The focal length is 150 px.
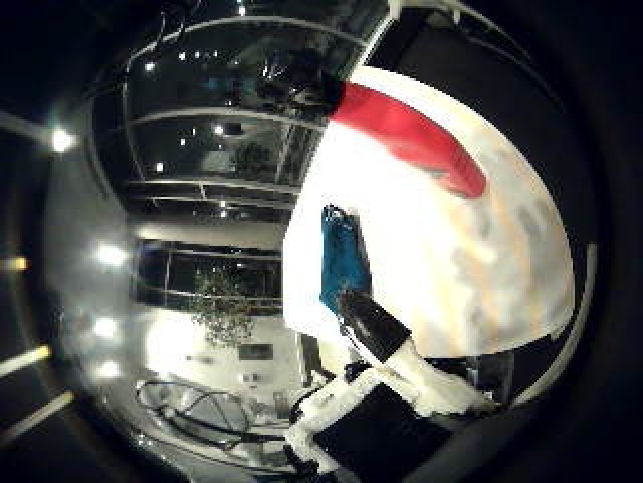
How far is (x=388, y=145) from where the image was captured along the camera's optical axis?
11.5 centimetres

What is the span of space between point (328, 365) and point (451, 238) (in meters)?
1.488

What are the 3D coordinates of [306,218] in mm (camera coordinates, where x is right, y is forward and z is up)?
(-88, 941, 116)

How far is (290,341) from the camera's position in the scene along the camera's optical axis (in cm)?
288.3

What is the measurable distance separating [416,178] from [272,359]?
3.711m

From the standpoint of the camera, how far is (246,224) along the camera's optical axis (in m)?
2.701

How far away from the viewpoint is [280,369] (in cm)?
247.5

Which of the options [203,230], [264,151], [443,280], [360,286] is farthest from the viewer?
[264,151]

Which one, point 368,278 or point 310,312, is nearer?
point 368,278

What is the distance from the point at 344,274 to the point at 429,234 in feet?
0.684

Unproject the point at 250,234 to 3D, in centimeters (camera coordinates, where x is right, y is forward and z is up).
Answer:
(-133.9, 272.3, 4.7)

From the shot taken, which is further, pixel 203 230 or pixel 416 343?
pixel 203 230

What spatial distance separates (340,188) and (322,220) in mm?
186

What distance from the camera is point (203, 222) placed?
238.3 cm

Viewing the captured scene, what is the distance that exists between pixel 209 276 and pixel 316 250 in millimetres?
2271

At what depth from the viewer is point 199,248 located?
121.82 inches

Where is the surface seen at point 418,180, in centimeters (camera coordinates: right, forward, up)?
(18.6, 24.5, 10.8)

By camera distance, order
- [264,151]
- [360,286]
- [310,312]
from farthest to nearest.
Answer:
1. [264,151]
2. [310,312]
3. [360,286]

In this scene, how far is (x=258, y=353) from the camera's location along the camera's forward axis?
2.483m

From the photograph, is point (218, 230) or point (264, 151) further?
point (264, 151)

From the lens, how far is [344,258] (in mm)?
368

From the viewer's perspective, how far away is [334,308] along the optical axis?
0.346 metres

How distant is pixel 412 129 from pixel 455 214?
17.4 centimetres
